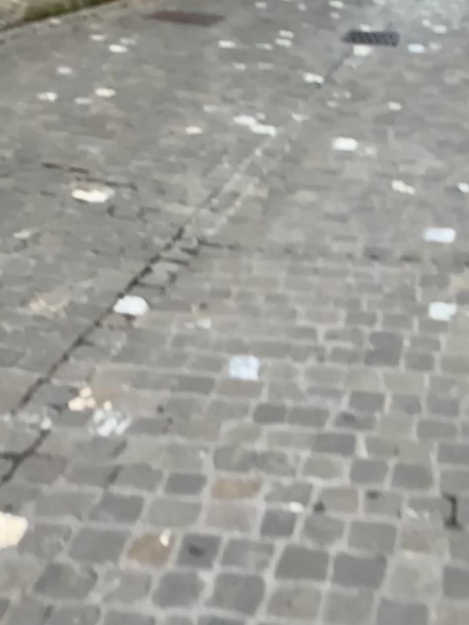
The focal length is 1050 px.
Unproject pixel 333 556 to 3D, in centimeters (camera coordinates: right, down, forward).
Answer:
(19, 46, 202)

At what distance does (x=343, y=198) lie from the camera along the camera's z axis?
391 centimetres

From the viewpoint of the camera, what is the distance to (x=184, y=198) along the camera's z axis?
3.86m

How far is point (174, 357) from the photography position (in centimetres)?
277

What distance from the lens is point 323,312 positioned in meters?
3.02

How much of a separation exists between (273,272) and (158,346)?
0.60 m

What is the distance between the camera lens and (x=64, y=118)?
467cm

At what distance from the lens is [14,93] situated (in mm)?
4914

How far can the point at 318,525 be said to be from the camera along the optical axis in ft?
6.91

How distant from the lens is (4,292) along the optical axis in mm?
3058

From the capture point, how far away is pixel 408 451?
235 centimetres

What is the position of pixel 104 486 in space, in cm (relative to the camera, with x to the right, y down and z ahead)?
(-27, 36, 225)

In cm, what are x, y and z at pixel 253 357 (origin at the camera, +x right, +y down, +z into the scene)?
(5, 12, 277)
